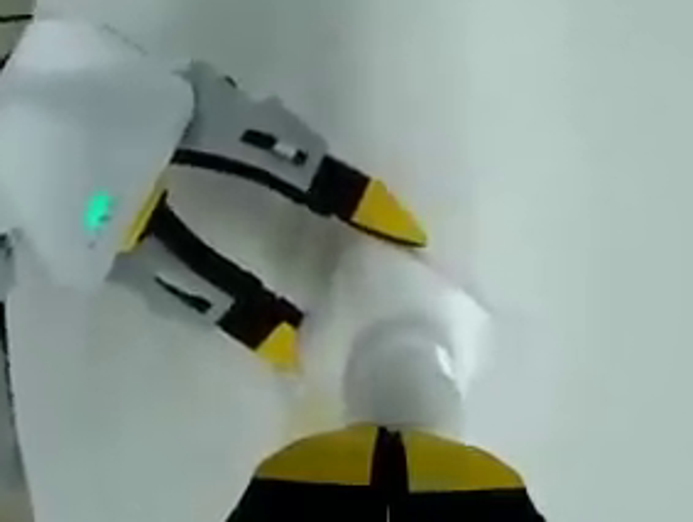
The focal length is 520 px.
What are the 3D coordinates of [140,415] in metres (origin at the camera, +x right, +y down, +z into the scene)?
(-0.144, 0.112, 0.336)

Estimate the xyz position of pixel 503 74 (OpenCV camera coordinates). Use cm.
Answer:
(9.6, -11.2, 29.0)

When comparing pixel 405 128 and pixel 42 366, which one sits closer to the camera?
pixel 405 128

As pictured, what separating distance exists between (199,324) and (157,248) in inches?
5.28

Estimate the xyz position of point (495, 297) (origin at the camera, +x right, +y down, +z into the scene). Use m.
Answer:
(0.091, 0.024, 0.307)

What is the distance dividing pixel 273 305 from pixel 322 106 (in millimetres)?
134

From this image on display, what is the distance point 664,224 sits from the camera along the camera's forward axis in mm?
292

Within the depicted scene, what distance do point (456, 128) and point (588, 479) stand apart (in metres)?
0.261

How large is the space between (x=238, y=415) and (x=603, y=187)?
27.6 centimetres

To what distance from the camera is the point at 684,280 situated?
0.971ft

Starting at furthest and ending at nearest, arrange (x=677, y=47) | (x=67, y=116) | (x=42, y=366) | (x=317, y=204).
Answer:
(x=42, y=366) → (x=677, y=47) → (x=317, y=204) → (x=67, y=116)

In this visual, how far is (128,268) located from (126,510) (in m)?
0.252

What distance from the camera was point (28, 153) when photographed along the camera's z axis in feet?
0.486

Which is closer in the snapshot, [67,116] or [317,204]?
[67,116]

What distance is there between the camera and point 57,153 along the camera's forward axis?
15.2cm

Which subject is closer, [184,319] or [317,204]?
[317,204]

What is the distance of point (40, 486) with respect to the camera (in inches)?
13.92

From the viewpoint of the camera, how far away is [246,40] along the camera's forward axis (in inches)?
11.85

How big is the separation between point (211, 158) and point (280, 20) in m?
0.156

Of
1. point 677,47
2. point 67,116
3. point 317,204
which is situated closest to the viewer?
point 67,116

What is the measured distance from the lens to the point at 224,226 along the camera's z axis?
31.6cm

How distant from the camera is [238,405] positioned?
329 millimetres

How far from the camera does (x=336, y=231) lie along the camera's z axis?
1.014 feet
